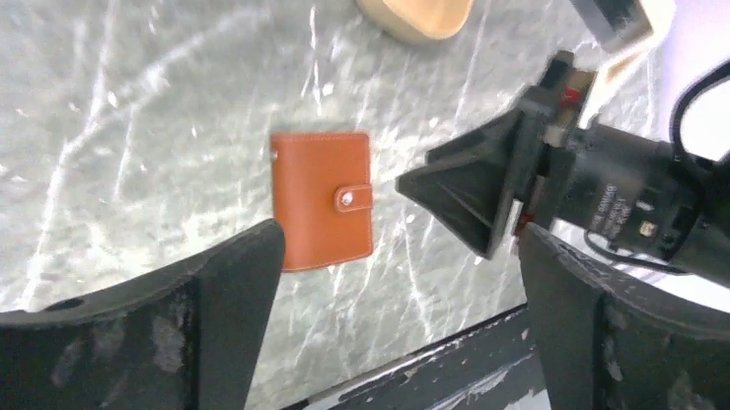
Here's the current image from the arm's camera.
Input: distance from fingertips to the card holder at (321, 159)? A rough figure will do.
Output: 8 in
